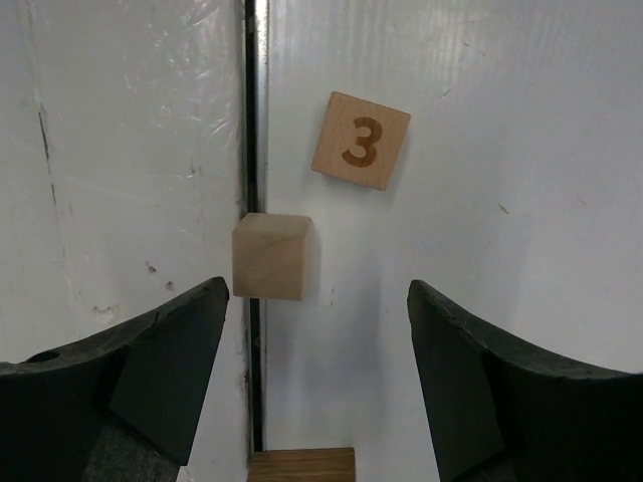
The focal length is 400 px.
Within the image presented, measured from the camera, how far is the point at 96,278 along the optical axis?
193mm

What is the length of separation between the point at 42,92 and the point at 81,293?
0.094m

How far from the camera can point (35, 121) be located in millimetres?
174

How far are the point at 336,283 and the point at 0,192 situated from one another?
168 mm

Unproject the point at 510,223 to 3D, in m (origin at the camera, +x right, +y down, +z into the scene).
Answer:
(0.084, -0.007, 0.182)

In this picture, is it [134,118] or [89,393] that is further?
[134,118]

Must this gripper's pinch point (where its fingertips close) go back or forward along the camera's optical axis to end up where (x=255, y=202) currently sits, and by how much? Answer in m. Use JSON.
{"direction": "forward", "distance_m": 0.035}

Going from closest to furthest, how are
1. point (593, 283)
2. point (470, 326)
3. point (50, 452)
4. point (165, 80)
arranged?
1. point (50, 452)
2. point (470, 326)
3. point (165, 80)
4. point (593, 283)

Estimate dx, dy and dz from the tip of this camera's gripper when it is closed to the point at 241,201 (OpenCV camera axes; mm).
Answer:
(-35, -36, 31)

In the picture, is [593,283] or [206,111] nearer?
[206,111]

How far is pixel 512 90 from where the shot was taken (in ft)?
0.539

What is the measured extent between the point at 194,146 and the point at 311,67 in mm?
60

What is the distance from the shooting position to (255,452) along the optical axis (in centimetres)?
22.8

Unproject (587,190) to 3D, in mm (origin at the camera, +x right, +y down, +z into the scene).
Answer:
(116, -22, 176)

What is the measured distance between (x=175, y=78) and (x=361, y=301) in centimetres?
13.1

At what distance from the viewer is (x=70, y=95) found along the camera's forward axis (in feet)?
0.547

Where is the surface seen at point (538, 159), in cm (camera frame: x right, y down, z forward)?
(9.2, -3.5, 17.3)

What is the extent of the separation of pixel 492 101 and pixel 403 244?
0.073m

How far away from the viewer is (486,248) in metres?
0.186

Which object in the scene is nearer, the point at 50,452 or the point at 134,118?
the point at 50,452

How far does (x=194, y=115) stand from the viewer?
167mm

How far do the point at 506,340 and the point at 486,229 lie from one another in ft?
0.344

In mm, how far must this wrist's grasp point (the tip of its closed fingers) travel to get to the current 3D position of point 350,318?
58

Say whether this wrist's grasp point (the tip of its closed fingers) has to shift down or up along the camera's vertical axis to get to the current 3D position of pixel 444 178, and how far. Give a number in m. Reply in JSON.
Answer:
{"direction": "up", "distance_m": 0.046}

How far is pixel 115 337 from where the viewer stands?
89 mm

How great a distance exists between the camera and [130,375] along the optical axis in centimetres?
8.1

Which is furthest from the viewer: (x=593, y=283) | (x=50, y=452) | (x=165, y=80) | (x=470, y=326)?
(x=593, y=283)
